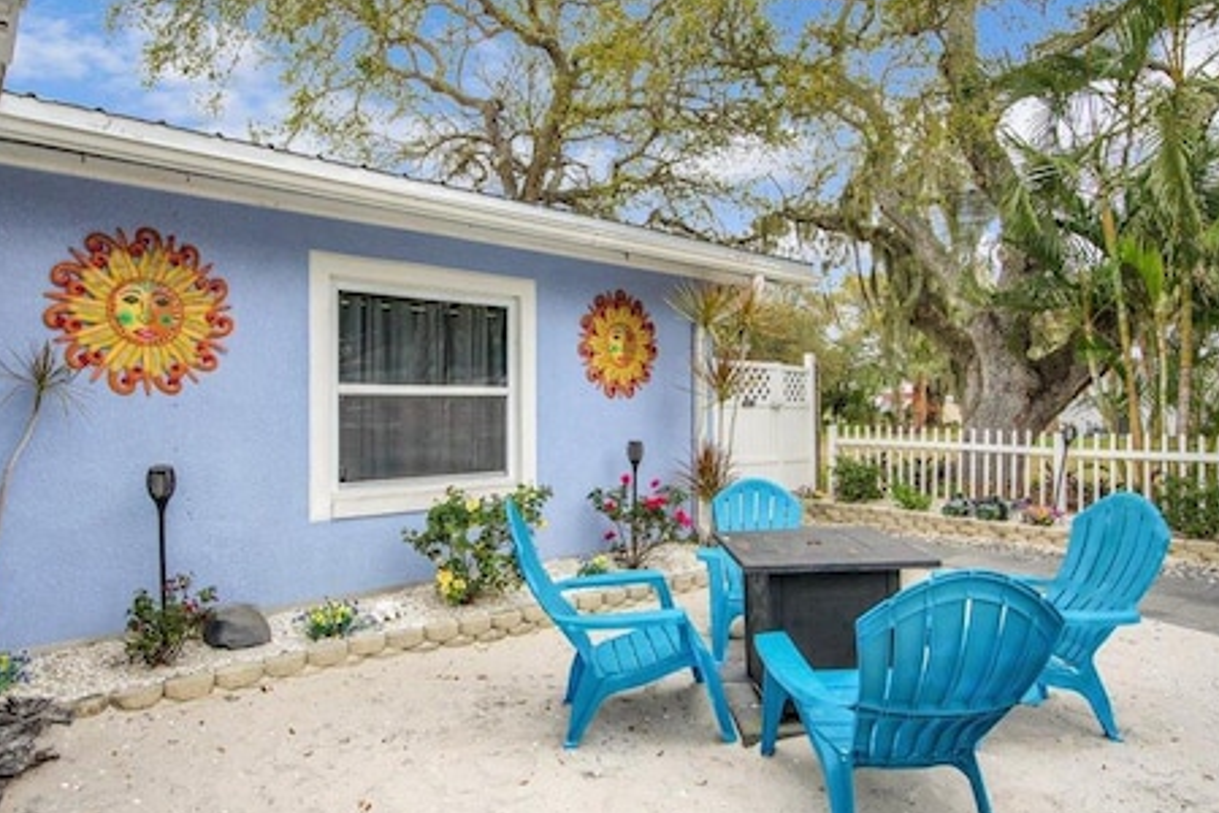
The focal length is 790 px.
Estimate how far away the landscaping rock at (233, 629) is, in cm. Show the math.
Edge pixels: (202, 628), (271, 628)
Real size ≈ 38.1 cm
Size in pixels = 271 - 202 = 69 px
Depth = focal length · real size / size in pixels = 790 · 38.1 / 69 = 436.2 cm
